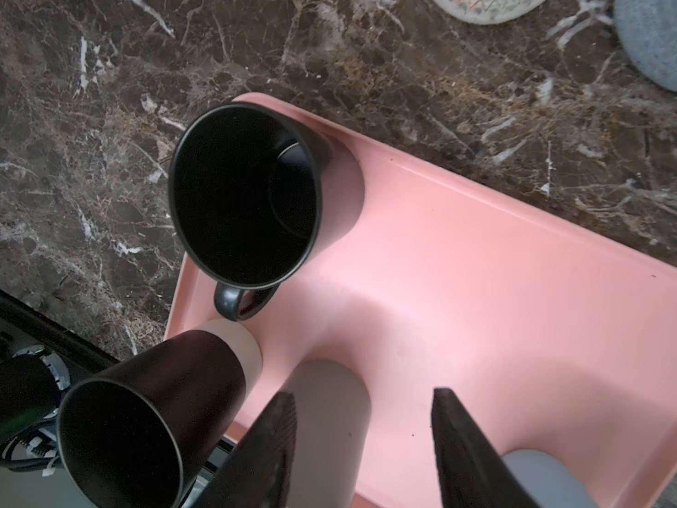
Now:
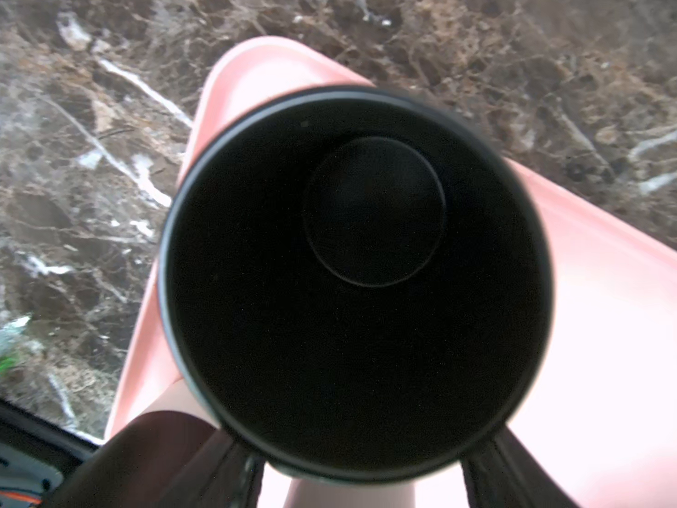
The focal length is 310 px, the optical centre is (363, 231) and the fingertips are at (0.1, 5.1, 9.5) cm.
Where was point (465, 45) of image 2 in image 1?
[366, 83]
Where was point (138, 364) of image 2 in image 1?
[180, 310]
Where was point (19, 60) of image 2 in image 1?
[120, 123]
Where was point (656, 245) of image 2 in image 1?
[509, 198]
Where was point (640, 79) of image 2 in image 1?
[477, 90]
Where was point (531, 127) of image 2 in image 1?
[414, 128]
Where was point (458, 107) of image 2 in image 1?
[366, 120]
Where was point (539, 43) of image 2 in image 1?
[410, 76]
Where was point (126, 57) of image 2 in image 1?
[176, 114]
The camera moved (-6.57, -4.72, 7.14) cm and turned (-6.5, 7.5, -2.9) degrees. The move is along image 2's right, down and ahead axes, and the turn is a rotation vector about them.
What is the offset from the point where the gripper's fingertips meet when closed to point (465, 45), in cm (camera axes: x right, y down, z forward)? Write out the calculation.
Match in image 1: (366, 83)
Lens distortion: small
Corrected for the turn = (366, 83) rotated by (6.5, -7.5, 2.9) degrees = (333, 35)
Shift in x = 333 - 465 = -132 px
Pixels from centre = 333 - 363 = -30 px
Depth = (focal length * move right - pixels from centre * move ahead) / shift = (310 * (-6.57) - (-30) * 7.14) / (-132) = (-2036.7 - (-214.2)) / (-132) = -1822.5 / (-132) = 13.8 cm
Right of the camera ≈ 4.6 cm
Down from the camera ≈ -7.7 cm
From the fingertips = (right, down, depth) - fingertips = (4.6, -7.7, 13.8) - (0.1, 5.1, 9.5) = (4.5, -12.8, 4.3) cm
Between the fingers? no
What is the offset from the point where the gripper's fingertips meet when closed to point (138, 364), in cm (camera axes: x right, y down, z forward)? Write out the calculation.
Match in image 1: (180, 310)
Lens distortion: small
Corrected for the turn = (180, 310) rotated by (6.5, -7.5, 2.9) degrees = (122, 268)
Shift in y = 268 - 364 = -96 px
Pixels from centre = 268 - 231 = 37 px
Depth = (focal length * move down - pixels from centre * move ahead) / shift = (310 * (-4.72) - 37 * 7.14) / (-96) = (-1463.2 - 264.18) / (-96) = -1727.38 / (-96) = 18.0 cm
Right of the camera ≈ -13.1 cm
Down from the camera ≈ 7.2 cm
From the fingertips = (right, down, depth) - fingertips = (-13.1, 7.2, 18.0) - (0.1, 5.1, 9.5) = (-13.2, 2.1, 8.5) cm
Between the fingers? no
